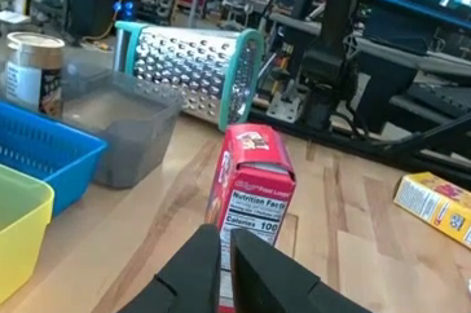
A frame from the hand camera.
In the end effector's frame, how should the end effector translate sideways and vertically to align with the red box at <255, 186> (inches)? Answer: Aligning the claw with the red box at <255, 186> in the gripper's frame takes 1.3 in right and 1.8 in down.
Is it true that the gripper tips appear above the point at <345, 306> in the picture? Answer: Yes.
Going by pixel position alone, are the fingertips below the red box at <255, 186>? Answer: Yes.
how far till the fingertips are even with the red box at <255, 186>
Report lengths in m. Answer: The forward offset of the red box at <255, 186> from the gripper's fingertips along the gripper's axis is 0.154 m.
